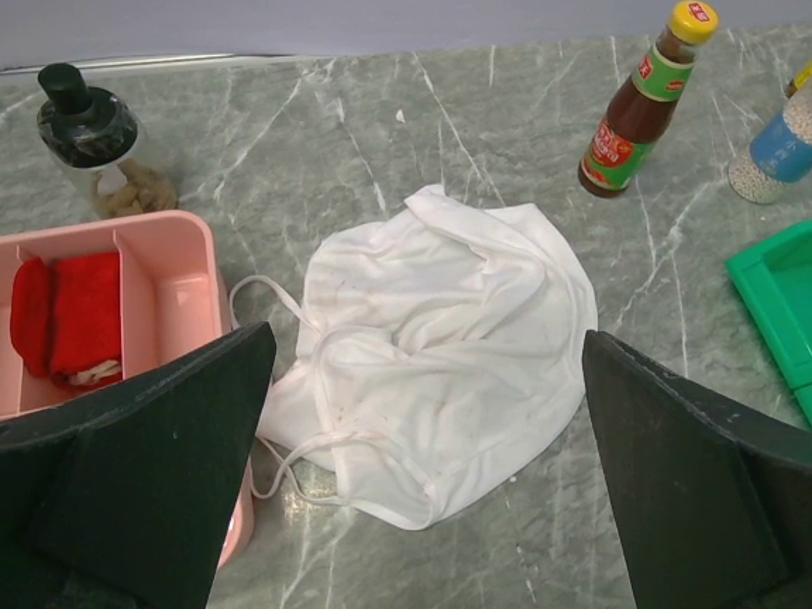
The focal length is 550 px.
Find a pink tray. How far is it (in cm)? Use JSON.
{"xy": [174, 291], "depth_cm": 44.1}
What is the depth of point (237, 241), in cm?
47.1
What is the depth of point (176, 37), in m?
0.544
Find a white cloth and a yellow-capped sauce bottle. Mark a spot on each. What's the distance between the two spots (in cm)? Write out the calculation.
White cloth: at (446, 316), depth: about 43.9 cm
Yellow-capped sauce bottle: at (640, 109), depth: about 44.1 cm
Gap across the image: about 22.8 cm
Depth gap = 44.1 - 43.9 = 0.2 cm
Straight-line distance = sqrt(gap across the image^2 + depth gap^2) = sqrt(22.8^2 + 0.2^2) = 22.8 cm
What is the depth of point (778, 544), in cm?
6.2
